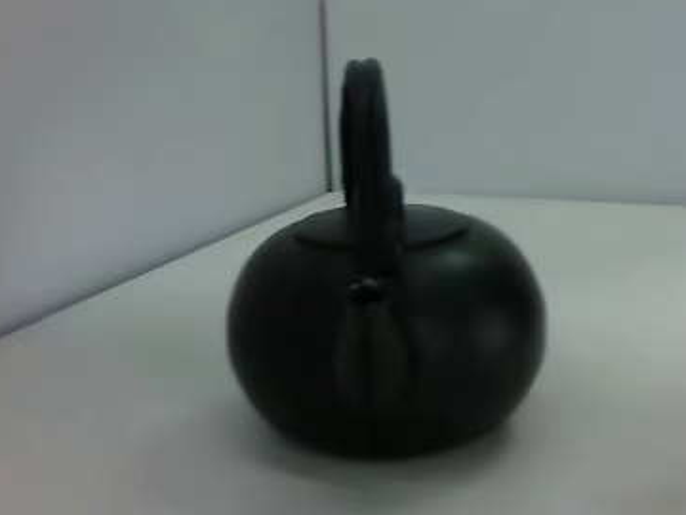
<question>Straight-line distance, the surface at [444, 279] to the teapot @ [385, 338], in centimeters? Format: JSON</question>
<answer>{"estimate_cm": 5.0}</answer>
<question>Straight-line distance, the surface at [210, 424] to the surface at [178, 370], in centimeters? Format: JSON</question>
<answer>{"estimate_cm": 7.7}</answer>
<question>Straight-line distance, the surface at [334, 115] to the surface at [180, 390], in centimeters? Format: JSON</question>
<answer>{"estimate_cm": 46.0}</answer>
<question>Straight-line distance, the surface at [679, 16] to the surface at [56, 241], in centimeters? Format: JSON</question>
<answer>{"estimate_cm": 46.1}</answer>
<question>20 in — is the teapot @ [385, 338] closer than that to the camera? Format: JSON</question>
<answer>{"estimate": true}</answer>
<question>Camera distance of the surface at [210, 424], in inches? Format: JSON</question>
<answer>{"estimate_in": 20.2}</answer>
